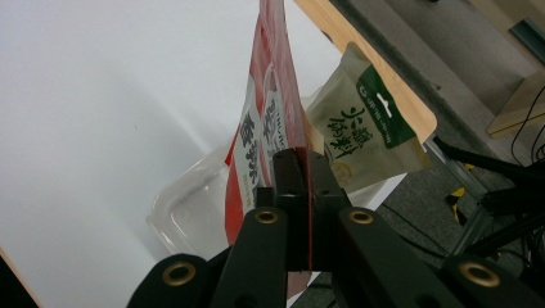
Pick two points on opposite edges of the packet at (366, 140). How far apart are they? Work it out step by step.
Actual span ≈ 12.1 cm
Endpoints: (330, 77), (387, 177)
Span in the image = sqrt((387 - 330)^2 + (177 - 77)^2) = 115 px
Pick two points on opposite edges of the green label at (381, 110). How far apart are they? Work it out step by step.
Actual span ≈ 7.0 cm
Endpoints: (361, 76), (401, 142)
Span in the image = sqrt((401 - 361)^2 + (142 - 76)^2) = 77 px
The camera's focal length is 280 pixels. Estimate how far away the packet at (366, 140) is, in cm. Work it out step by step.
Distance from the camera = focal length * actual span / span in the image = 280 * 12.1 / 115 = 29.5 cm
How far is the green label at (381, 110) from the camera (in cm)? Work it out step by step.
Distance from the camera = focal length * actual span / span in the image = 280 * 7.0 / 77 = 25.5 cm
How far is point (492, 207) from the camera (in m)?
1.19
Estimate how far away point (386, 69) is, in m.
0.50
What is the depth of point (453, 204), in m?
1.20
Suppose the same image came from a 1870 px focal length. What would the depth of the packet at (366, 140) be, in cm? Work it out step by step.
Distance from the camera = focal length * actual span / span in the image = 1870 * 12.1 / 115 = 196.8 cm
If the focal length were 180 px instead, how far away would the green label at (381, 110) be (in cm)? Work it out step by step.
Distance from the camera = focal length * actual span / span in the image = 180 * 7.0 / 77 = 16.4 cm
